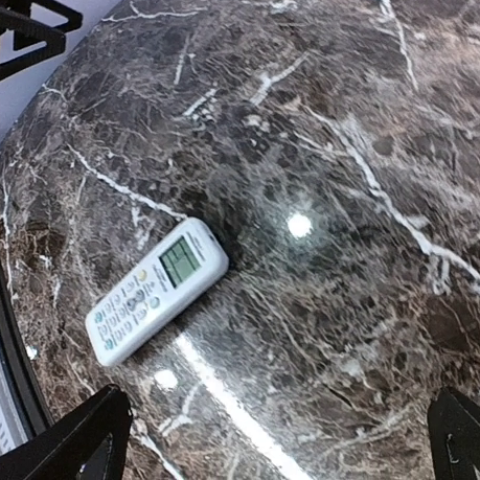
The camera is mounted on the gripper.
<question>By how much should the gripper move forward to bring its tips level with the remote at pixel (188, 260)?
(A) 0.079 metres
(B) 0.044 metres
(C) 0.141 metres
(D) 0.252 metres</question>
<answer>C</answer>
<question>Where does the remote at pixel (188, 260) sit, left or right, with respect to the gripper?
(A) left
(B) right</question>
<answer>A</answer>
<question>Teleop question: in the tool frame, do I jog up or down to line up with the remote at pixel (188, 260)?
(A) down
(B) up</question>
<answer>A</answer>
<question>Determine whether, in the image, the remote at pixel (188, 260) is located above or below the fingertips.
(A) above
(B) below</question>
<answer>A</answer>
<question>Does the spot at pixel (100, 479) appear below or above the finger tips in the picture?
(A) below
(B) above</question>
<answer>A</answer>
